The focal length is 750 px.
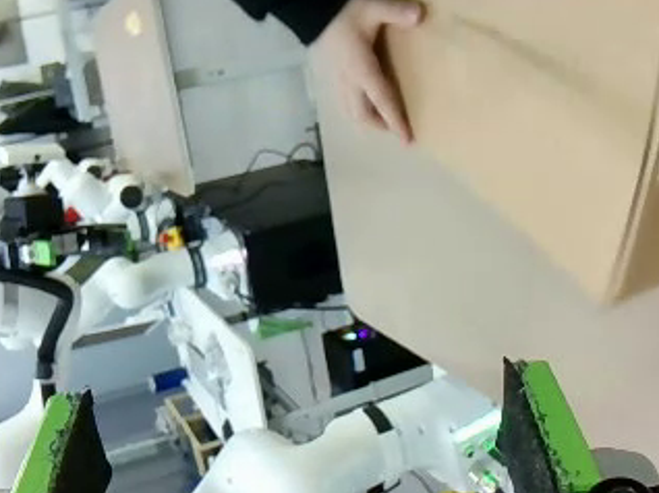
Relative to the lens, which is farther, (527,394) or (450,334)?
(450,334)

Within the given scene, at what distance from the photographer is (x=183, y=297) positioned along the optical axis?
2510mm

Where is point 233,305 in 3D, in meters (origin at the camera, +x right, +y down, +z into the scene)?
(-0.299, 0.185, 2.345)

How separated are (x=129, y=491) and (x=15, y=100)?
285.4 cm

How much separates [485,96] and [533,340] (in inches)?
11.76

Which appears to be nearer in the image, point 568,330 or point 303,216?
point 568,330

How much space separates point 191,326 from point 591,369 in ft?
6.52

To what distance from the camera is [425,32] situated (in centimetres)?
58.1

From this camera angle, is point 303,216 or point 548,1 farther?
point 303,216

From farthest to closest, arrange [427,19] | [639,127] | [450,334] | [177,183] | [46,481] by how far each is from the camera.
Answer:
[177,183], [450,334], [427,19], [639,127], [46,481]

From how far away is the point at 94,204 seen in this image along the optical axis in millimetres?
1985

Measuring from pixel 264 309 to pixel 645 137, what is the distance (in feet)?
5.59

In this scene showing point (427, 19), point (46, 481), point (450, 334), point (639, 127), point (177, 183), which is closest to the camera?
point (46, 481)

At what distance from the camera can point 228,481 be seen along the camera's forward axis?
37.52 inches

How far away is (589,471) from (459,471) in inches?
39.24

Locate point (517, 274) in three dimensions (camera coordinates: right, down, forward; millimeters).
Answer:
(186, 28, 734)

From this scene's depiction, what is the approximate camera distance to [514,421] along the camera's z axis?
140mm

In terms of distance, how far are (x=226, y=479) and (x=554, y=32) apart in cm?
72.5

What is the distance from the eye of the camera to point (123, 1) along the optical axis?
78.07 inches

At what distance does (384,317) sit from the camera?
103.5 cm

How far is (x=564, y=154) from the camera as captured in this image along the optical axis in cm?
47.5

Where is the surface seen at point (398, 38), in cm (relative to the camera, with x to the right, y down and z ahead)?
(6.0, -17.4, 61.8)

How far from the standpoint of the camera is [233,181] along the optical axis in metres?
2.68
